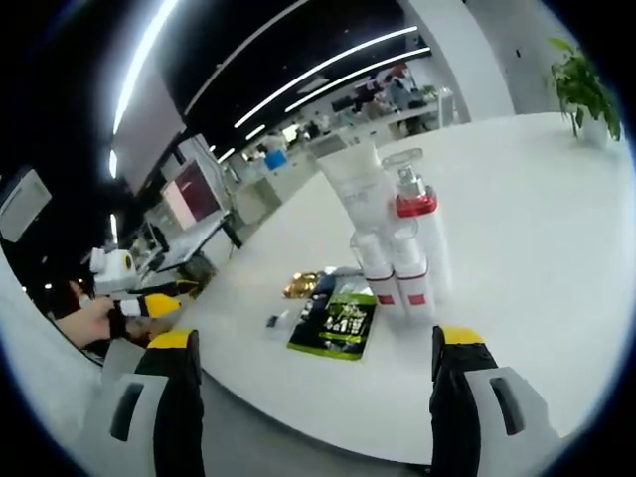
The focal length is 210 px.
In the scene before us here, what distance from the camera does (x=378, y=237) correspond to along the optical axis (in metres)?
0.17

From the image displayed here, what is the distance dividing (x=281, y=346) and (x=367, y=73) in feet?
15.53

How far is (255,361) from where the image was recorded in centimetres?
26.6

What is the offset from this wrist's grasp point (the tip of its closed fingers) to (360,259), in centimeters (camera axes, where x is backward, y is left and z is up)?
(-5.3, -2.9, 3.7)

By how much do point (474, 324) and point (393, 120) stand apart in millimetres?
2562

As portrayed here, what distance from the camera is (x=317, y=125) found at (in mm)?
4100

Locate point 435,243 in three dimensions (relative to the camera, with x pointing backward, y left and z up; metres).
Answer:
(-0.167, -0.109, -0.004)

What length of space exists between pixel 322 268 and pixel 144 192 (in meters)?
0.90

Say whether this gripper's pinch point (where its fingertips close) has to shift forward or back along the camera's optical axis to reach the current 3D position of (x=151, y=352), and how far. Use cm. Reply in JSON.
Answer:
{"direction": "back", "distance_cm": 6.8}

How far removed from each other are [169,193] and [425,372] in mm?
1000

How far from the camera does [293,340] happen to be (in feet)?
0.89

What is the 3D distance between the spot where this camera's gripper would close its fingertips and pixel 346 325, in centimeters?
13.6

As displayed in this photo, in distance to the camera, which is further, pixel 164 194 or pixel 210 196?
pixel 164 194

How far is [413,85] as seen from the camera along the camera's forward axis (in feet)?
10.03

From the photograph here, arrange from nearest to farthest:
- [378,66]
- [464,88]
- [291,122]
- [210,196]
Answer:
[210,196]
[464,88]
[378,66]
[291,122]

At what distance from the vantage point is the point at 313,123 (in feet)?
13.43

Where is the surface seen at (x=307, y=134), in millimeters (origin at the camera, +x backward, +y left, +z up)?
(-4230, 155, 2292)

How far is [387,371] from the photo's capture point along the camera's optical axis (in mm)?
174

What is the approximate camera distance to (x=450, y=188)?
0.38 meters

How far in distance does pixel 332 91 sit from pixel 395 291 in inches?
183.82

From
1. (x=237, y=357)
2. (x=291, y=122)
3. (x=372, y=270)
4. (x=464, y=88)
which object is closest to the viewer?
(x=372, y=270)

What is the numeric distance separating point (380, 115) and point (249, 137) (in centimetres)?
289.5

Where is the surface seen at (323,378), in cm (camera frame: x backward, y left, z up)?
(-20.1, -1.0, -15.8)

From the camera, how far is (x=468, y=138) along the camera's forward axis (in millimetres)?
566

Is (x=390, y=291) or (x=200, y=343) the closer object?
(x=390, y=291)

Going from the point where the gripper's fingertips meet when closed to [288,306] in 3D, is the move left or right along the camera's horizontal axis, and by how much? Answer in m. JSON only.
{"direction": "left", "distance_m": 0.055}

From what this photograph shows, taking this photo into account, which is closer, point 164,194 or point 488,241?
point 488,241
